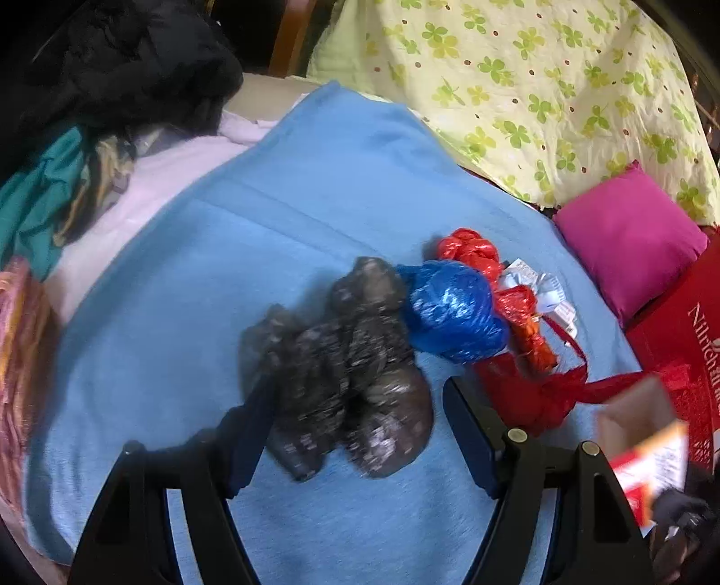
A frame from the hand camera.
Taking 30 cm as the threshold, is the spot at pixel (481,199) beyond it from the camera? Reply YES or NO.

YES

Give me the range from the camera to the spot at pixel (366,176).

35.2 cm

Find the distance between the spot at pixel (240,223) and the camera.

22.0 cm

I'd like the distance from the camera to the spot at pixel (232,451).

6.7 cm

